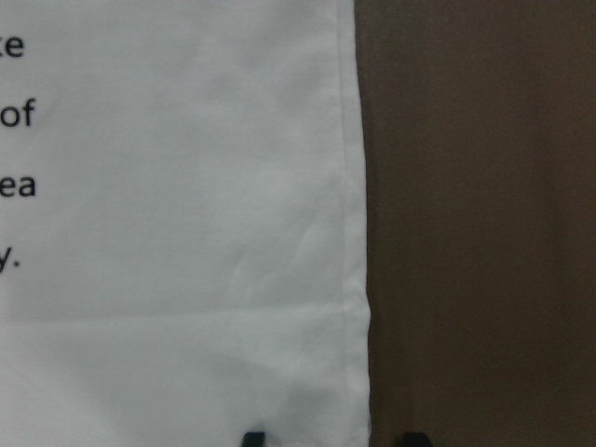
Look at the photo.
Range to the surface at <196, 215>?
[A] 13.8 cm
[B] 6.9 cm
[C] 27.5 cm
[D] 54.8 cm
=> A
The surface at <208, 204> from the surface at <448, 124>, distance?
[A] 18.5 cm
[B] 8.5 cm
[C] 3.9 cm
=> B
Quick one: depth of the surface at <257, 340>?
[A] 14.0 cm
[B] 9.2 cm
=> A
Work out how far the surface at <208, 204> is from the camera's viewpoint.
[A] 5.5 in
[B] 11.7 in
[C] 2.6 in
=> A
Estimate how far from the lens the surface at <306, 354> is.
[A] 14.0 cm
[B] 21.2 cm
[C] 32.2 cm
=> A
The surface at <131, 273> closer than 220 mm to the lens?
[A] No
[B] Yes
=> B
